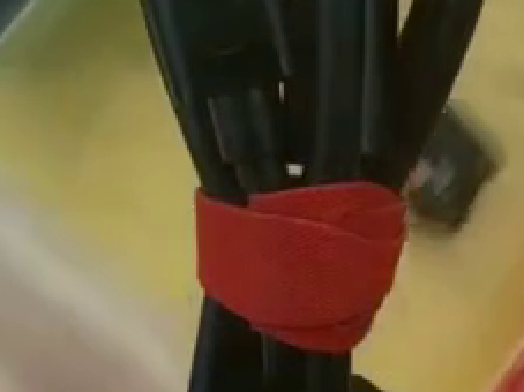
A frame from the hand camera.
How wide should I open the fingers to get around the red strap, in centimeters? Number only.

2.3

